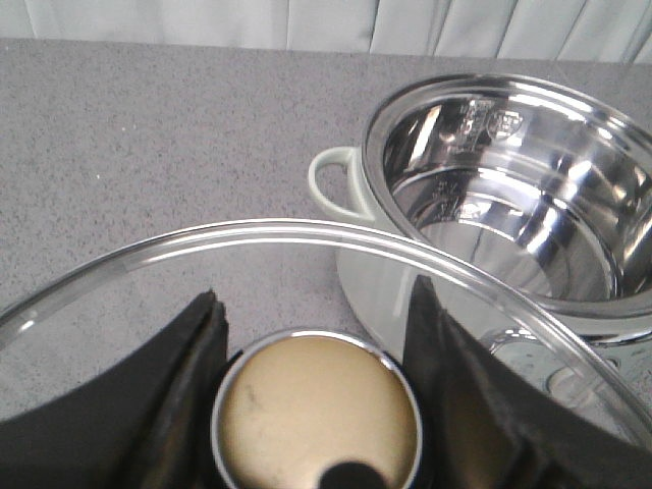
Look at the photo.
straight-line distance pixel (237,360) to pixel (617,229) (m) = 0.368
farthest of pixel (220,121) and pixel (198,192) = pixel (220,121)
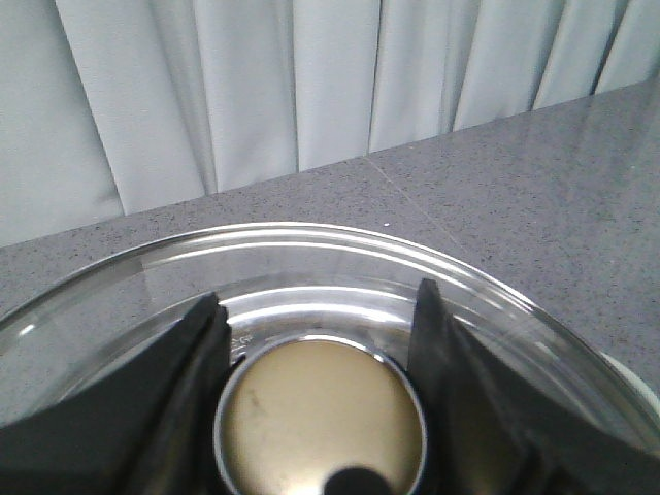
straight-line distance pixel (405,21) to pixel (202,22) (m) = 0.215
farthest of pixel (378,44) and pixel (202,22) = pixel (378,44)
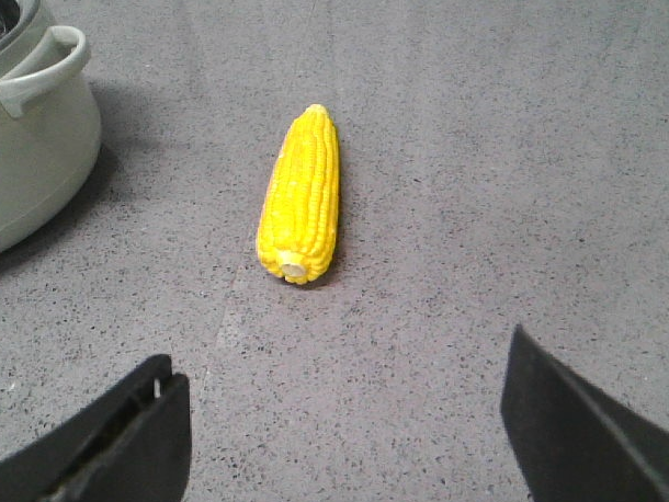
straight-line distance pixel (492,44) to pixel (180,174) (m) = 0.355
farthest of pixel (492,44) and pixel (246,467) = pixel (492,44)
